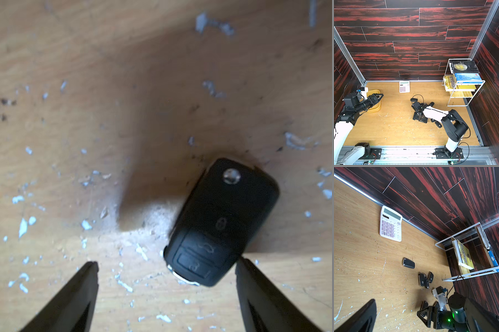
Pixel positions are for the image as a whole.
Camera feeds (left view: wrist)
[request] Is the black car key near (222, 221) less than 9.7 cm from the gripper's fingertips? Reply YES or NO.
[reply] YES.
